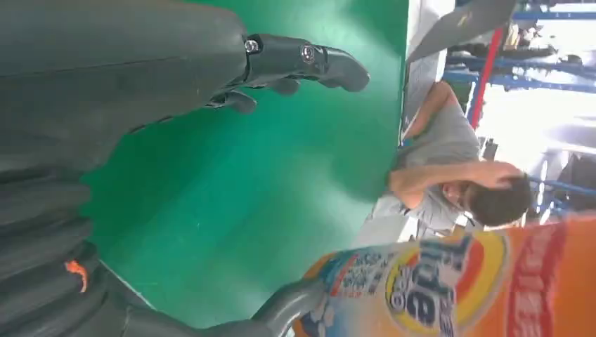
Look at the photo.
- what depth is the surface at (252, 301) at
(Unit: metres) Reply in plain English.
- The range from the camera to the surface at (252, 301) is 0.506 metres.
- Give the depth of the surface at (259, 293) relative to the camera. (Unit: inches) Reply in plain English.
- The surface at (259, 293) is at a depth of 20.3 inches.
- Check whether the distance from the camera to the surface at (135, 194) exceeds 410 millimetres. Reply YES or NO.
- NO
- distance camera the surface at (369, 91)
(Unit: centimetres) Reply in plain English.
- Looking through the camera, the surface at (369, 91) is about 70.7 centimetres away.
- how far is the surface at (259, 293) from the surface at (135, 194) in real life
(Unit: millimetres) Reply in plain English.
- Measured in 3D, the distance from the surface at (135, 194) to the surface at (259, 293) is 306 millimetres.
